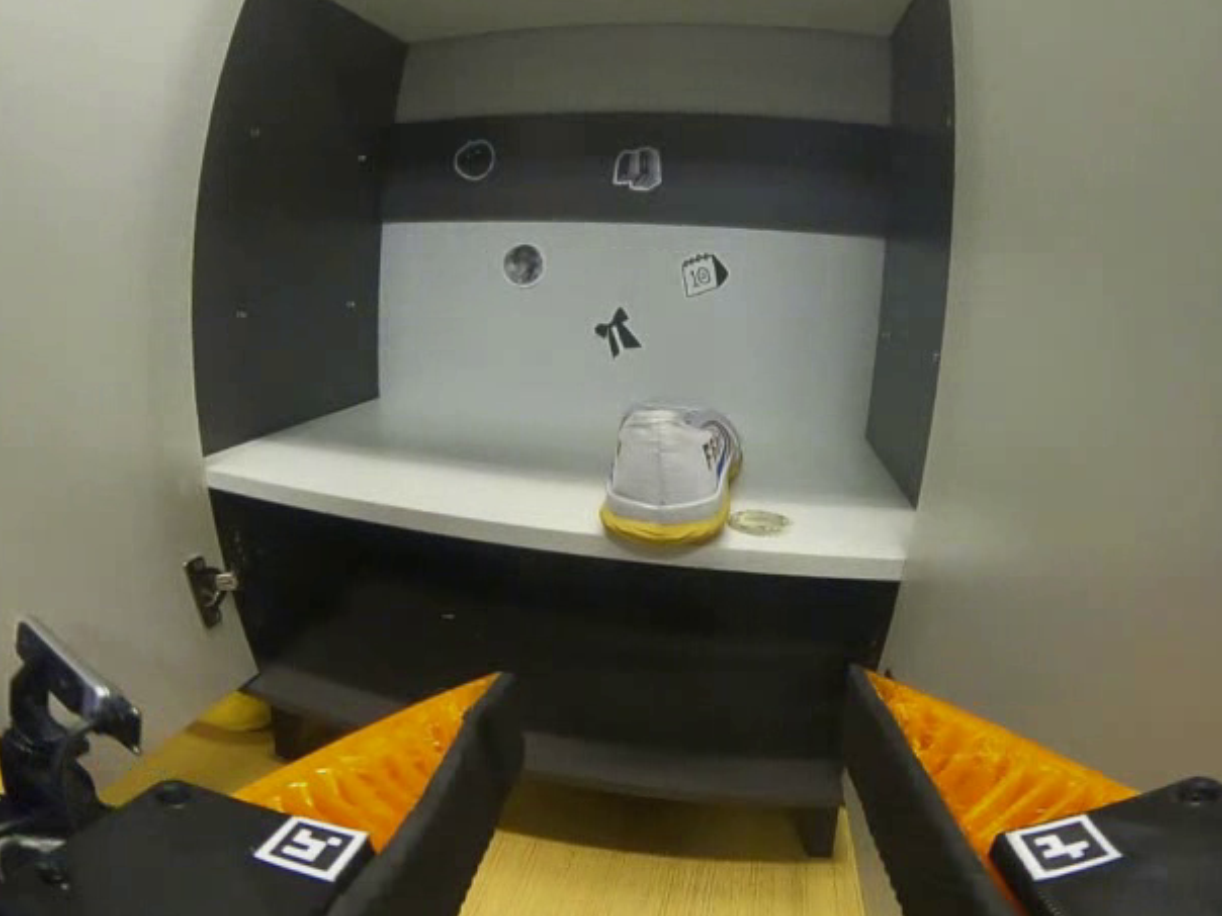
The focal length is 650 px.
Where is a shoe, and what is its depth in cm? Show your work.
Location: (676, 462)
Edge pixels: (616, 462), (730, 488)
Size in pixels = √((730 - 616)² + (488 - 462)²) = 117 px
Real size ≈ 6.2 cm
Depth = focal length × real size / size in pixels = 650 × 6.2 / 117 = 34.4 cm
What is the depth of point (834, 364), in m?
0.58
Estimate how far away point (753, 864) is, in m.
0.39
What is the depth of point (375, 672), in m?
0.44
